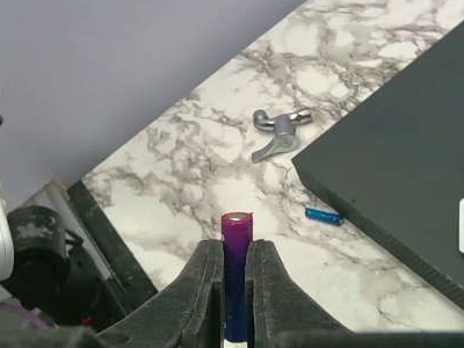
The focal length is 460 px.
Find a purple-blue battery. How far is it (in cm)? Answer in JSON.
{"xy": [236, 272], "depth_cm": 14.2}
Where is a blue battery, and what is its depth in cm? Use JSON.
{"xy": [323, 216], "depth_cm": 48.8}
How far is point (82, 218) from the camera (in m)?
0.669
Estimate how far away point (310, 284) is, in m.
0.451
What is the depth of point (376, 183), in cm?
44.4
